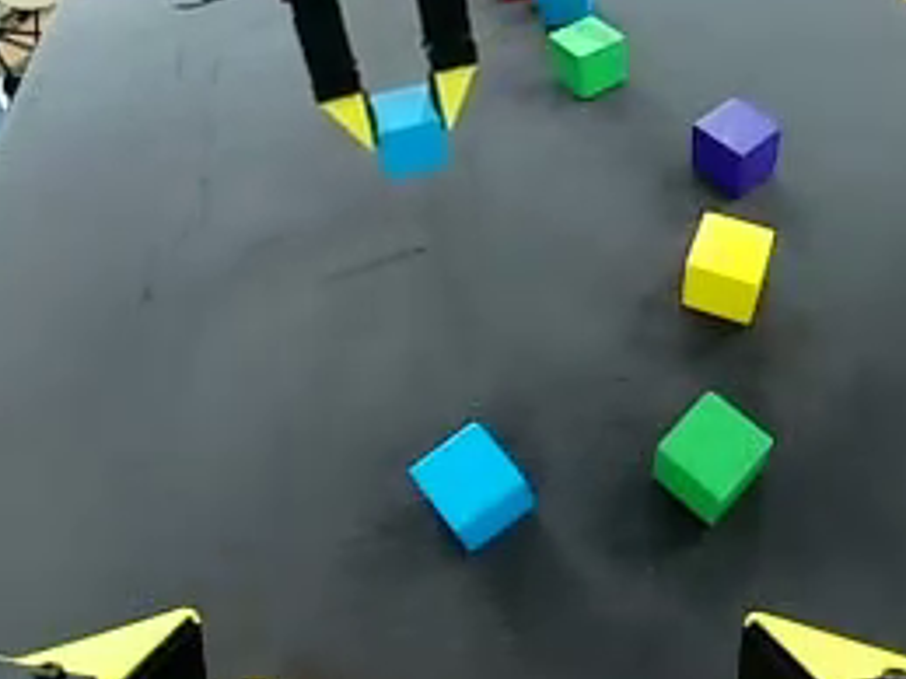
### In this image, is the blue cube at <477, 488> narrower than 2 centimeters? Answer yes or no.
No

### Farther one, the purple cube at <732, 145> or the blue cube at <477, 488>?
The purple cube

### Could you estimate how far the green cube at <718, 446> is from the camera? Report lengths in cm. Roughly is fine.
24 centimeters

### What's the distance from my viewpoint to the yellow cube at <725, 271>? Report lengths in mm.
277 millimeters

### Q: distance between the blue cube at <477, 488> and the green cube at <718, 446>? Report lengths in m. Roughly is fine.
0.09 meters

